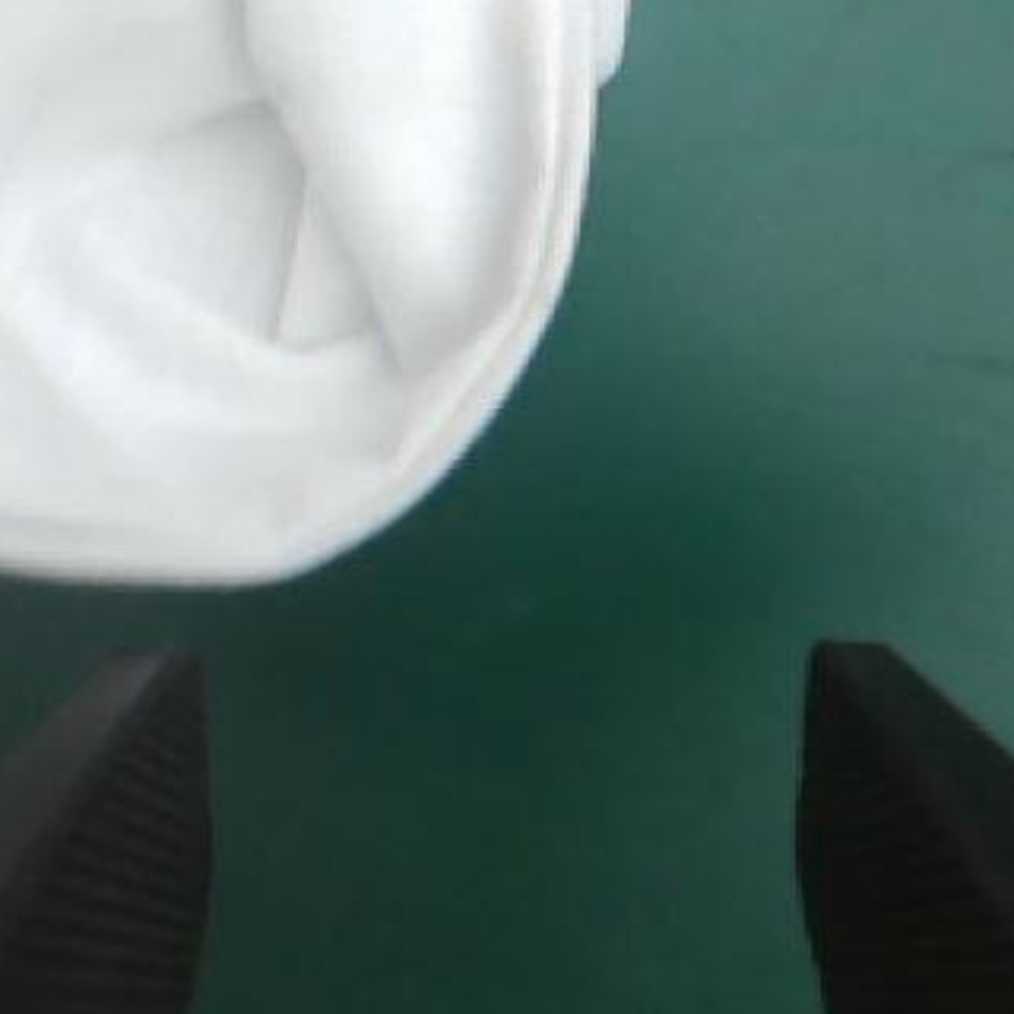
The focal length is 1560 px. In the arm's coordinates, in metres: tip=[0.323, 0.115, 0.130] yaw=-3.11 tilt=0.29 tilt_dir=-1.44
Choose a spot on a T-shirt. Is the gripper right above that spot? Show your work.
T-shirt: pixel (7, 102)
Going straight down, the gripper lands at: (498, 605)
Offset right in the image ≈ -0.052 m
Offset up in the image ≈ 0.053 m
Image right, in the arm's axes = (cos(yaw), sin(yaw)) = (cos(-3.11), sin(-3.11)) = (-1.000, -0.032)
Image up, in the arm's axes = (-sin(yaw), cos(yaw)) = (0.032, -1.000)
Move = offset right × image right + offset up × image up = -0.052 × (-1.000, -0.032) + 0.053 × (0.032, -1.000) = (0.054, -0.051) m
Goal = tip + move = (0.323, 0.115) + (0.054, -0.051) = (0.377, 0.064) m
Length of the move = √(0.054² + (-0.051)²) = 0.074 m
Lined up (within 0.02 m)? 0.074 ≥ 0.02, so no
